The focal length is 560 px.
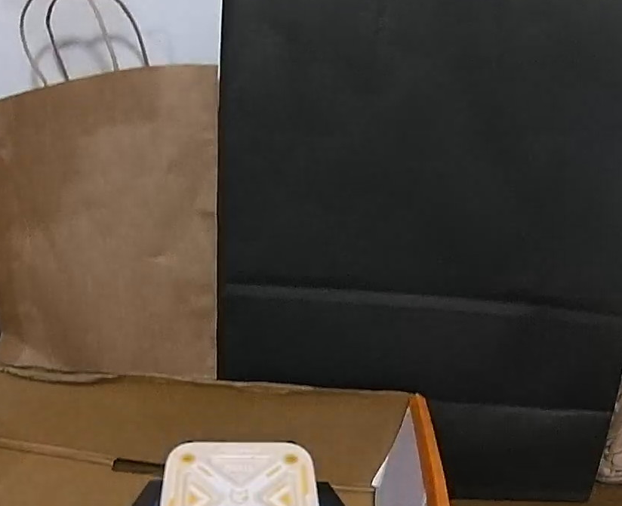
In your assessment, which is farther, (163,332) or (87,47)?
(87,47)

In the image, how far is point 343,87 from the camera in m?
0.311

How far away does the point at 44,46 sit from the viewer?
425 millimetres

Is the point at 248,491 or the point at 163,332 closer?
the point at 248,491

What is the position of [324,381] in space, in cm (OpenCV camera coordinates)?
(0.8, 7.7, 33.3)

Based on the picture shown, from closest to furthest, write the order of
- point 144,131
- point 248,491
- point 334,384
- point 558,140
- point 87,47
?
point 248,491
point 558,140
point 334,384
point 144,131
point 87,47

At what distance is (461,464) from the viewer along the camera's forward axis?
12.99 inches

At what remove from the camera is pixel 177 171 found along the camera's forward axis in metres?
0.372

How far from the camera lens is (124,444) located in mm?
341

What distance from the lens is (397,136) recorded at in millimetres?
311

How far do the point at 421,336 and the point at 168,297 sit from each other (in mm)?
170

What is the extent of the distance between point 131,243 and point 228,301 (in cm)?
9.2

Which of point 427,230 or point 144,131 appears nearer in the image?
point 427,230

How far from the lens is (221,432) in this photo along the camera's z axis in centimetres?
33.0

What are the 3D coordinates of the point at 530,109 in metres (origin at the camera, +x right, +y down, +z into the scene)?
(0.125, -0.085, 0.298)

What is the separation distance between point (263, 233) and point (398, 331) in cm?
9.7

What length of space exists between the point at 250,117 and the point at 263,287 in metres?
0.100

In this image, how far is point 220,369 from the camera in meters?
0.339

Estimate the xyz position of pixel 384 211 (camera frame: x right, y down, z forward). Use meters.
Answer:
(0.042, -0.024, 0.317)

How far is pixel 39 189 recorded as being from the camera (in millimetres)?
391

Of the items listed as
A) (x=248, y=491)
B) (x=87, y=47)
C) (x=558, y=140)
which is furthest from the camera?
(x=87, y=47)

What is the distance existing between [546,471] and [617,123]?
220 millimetres

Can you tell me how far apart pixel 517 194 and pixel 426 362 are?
0.112 meters
